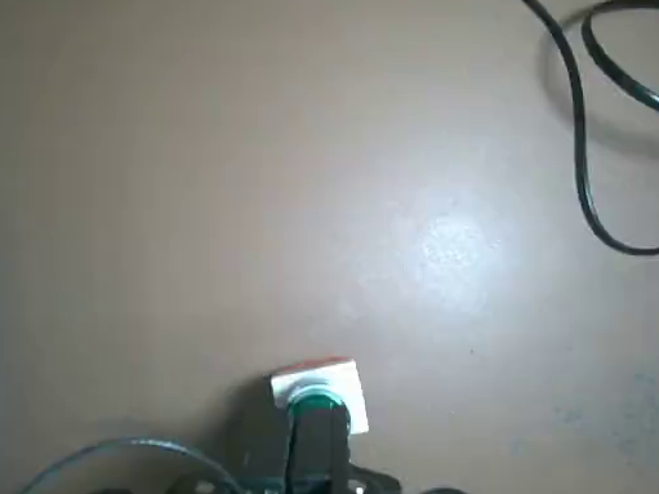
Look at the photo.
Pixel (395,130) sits 263 mm from the camera.
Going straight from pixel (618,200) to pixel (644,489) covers 149 mm.
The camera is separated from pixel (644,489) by 247 mm.
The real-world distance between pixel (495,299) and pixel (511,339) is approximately 22 mm.
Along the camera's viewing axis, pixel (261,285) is 256 mm out.
